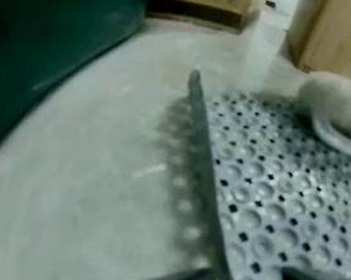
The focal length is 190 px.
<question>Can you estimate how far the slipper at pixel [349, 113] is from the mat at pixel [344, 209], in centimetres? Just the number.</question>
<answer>12.5</answer>
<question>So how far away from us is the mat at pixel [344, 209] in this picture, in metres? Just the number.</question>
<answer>0.141</answer>
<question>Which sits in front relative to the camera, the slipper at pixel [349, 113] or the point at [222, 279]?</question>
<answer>point at [222, 279]</answer>
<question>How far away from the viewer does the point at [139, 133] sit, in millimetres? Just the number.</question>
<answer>228</answer>
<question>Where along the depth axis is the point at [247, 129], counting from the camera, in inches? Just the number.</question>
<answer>9.2</answer>
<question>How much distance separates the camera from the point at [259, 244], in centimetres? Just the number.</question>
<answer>12.8</answer>
